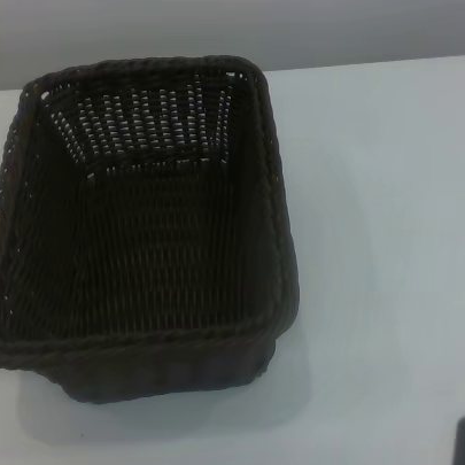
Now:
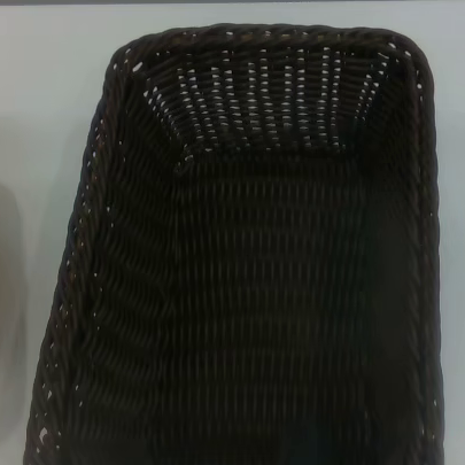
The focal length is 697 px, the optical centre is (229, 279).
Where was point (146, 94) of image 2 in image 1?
[52, 116]
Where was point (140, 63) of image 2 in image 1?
[46, 92]
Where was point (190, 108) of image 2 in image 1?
[88, 131]
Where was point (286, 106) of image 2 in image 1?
[164, 123]
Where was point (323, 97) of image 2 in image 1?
[191, 113]
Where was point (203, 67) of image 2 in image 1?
[96, 93]
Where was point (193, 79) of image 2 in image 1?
[89, 106]
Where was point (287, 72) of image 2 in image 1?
[162, 94]
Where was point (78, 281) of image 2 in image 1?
[4, 221]
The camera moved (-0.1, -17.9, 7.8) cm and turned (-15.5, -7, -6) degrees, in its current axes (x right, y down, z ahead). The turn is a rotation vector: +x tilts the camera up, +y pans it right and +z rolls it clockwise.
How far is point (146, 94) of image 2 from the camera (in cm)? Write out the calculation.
Same point in image 1: (52, 116)
Lens distortion: small
Corrected for the turn = (52, 116) rotated by (15.5, 7, 6) degrees = (156, -111)
Disparity in y = -111 - 94 = -205 px
Pixels from centre = -111 - 279 = -390 px
Depth = (focal length × move down - pixels from centre × move ahead) / disparity = (697 × (-17.9) - (-390) × 7.8) / (-205) = (-12476.3 - (-3042)) / (-205) = -9434.3 / (-205) = 46.0 cm
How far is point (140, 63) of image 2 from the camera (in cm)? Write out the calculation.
Same point in image 1: (46, 92)
Lens distortion: small
Corrected for the turn = (46, 92) rotated by (15.5, 7, 6) degrees = (151, -140)
Disparity in y = -140 - 63 = -203 px
Pixels from centre = -140 - 279 = -419 px
Depth = (focal length × move down - pixels from centre × move ahead) / disparity = (697 × (-17.9) - (-419) × 7.8) / (-203) = (-12476.3 - (-3268.2)) / (-203) = -9208.1 / (-203) = 45.4 cm
